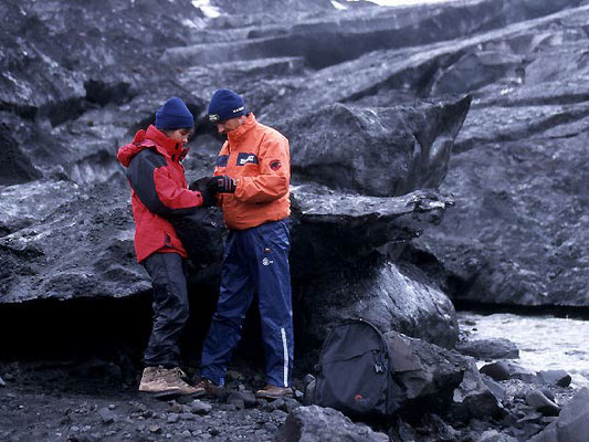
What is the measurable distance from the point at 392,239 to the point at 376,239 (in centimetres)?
22

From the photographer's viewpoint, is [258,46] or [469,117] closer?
[469,117]

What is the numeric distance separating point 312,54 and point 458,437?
72.6 ft

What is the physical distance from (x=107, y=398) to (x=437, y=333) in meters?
4.15

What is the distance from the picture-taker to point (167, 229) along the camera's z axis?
5576mm

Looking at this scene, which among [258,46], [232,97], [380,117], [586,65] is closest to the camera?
[232,97]

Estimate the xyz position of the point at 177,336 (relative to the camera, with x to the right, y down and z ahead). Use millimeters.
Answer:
(-907, 894, 5489)

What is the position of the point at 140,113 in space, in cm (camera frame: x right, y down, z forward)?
(-375, -263, 1730)

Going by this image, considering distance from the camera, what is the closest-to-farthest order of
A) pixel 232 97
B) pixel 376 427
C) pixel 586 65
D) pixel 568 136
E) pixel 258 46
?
1. pixel 376 427
2. pixel 232 97
3. pixel 568 136
4. pixel 586 65
5. pixel 258 46

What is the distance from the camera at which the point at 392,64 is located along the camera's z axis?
20.2m

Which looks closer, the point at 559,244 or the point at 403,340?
the point at 403,340

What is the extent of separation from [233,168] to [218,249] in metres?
0.72

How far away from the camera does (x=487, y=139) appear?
15406 millimetres

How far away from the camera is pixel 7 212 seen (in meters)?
7.66

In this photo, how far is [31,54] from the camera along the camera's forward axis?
14259 mm

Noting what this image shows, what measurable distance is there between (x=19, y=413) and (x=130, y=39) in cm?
1957

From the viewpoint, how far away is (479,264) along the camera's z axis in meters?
11.7

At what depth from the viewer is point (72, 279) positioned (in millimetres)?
5994

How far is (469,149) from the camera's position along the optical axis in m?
15.2

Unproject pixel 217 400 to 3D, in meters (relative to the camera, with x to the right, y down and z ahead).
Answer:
(-0.61, 1.41, 5.57)

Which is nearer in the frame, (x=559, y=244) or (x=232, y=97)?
(x=232, y=97)

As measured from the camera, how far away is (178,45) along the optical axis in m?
27.2

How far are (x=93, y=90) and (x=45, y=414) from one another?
1409 cm
